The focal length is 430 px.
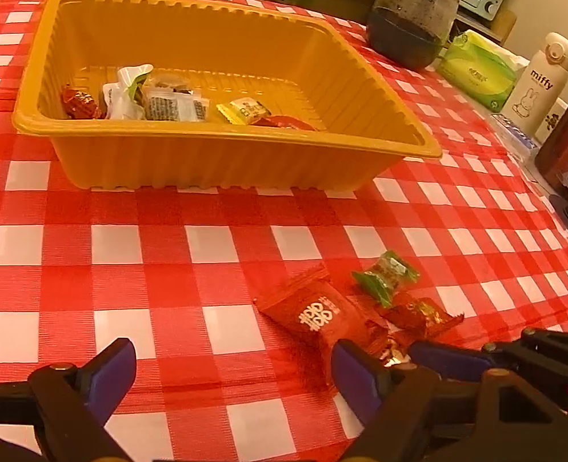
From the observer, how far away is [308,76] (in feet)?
1.33

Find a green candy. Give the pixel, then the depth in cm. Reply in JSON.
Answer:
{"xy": [384, 275], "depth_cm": 25.8}

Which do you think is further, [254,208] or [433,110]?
[433,110]

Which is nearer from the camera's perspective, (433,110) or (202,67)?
(202,67)

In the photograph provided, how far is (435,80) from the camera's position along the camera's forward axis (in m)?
0.64

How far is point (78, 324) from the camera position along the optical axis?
0.18 m

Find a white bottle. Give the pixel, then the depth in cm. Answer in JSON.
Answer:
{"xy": [544, 81], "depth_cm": 53.0}

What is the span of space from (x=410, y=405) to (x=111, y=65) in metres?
0.36

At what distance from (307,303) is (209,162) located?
0.10 m

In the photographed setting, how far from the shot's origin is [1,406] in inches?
2.87

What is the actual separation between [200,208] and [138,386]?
12.3 centimetres

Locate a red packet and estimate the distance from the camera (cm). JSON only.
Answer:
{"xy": [315, 318], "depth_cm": 20.6}

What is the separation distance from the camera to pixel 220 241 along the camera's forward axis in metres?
0.25

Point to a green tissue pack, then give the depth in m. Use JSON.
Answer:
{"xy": [481, 67], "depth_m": 0.647}

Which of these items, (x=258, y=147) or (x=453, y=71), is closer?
(x=258, y=147)

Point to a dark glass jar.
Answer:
(412,18)

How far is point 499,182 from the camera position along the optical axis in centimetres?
45.1

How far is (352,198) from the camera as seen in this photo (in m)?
0.32

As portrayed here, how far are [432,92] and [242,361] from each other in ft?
1.69

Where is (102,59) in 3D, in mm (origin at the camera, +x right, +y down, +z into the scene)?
(-157, -154, 332)

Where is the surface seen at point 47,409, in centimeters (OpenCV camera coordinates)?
(-4.7, 3.6, 7.0)

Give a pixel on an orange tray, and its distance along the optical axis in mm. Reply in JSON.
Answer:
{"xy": [224, 167], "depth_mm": 257}

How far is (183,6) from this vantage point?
33.2cm
